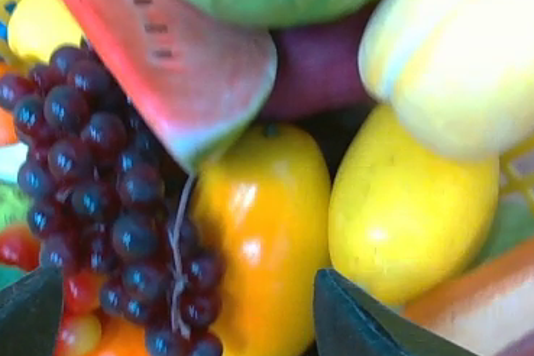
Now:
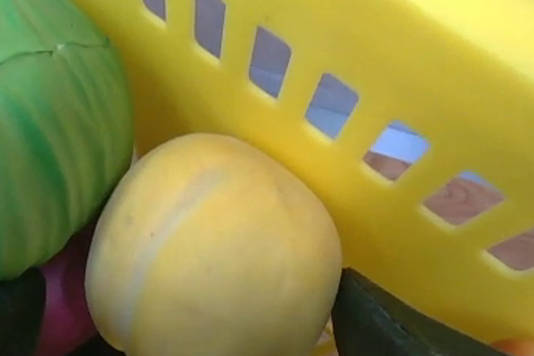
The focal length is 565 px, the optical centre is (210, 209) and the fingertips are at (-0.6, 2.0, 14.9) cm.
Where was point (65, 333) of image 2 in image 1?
[318, 91]
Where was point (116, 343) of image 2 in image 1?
[382, 88]
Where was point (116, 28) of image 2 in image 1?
out of view
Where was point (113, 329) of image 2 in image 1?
[385, 74]
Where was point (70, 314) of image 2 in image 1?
[323, 79]
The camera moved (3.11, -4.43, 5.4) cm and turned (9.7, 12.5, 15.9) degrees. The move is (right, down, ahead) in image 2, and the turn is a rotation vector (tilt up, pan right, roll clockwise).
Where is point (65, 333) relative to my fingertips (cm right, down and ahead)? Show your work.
Same point in image 1: (318, 91)
Lens distortion: small
Without the rotation = (318, 91) rotated by (-9.7, -12.5, -15.9) degrees = (172, 181)
Parallax in y = 181 - 333 = -152 px
Pixels from centre = 181 - 209 = -28 px
Depth = (focal length * move down - pixels from centre * move ahead) / parallax = (565 * (-4.43) - (-28) * 5.4) / (-152) = (-2502.95 - (-151.2)) / (-152) = -2351.75 / (-152) = 15.5 cm
Right of the camera = (x - centre x) * depth / focal length = (65 - 210) * 15.5 / 565 = -4.0 cm
Down from the camera = (y - centre y) * depth / focal length = (333 - 209) * 15.5 / 565 = 3.4 cm
Offset = (right, down, depth) - fingertips = (-4.0, 3.4, 15.5) - (-0.6, 2.0, 14.9) = (-3.4, 1.4, 0.6) cm
Between the fingers? maybe
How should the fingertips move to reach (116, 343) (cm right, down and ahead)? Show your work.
Same point in image 1: (382, 88)
Lens distortion: small
Without the rotation = (382, 88) rotated by (-9.7, -12.5, -15.9) degrees = (228, 164)
Parallax in y = 164 - 343 = -179 px
Pixels from centre = 164 - 209 = -45 px
Depth = (focal length * move down - pixels from centre * move ahead) / parallax = (565 * (-4.43) - (-45) * 5.4) / (-179) = (-2502.95 - (-243)) / (-179) = -2259.95 / (-179) = 12.6 cm
Right of the camera = (x - centre x) * depth / focal length = (116 - 210) * 12.6 / 565 = -2.1 cm
Down from the camera = (y - centre y) * depth / focal length = (343 - 209) * 12.6 / 565 = 3.0 cm
Offset = (right, down, depth) - fingertips = (-2.1, 3.0, 12.6) - (-0.6, 2.0, 14.9) = (-1.5, 1.0, -2.3) cm
Between the fingers? maybe
